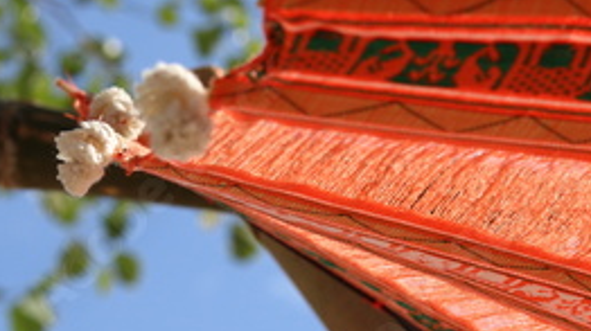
(1) Looking at this picture, how long is the white cotton pom-pom at (174, 111), in centimeters? Round it.
Solution: About 5 centimeters, I think.
